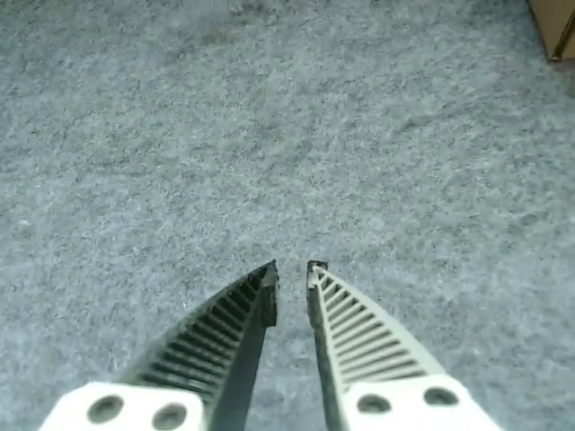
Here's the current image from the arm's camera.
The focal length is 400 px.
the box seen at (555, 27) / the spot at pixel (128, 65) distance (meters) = 0.22
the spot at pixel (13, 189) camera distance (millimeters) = 221
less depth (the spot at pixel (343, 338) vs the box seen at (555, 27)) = spot at pixel (343, 338)
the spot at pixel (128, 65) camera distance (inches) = 9
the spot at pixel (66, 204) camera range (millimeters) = 208
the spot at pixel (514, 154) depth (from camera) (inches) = 6
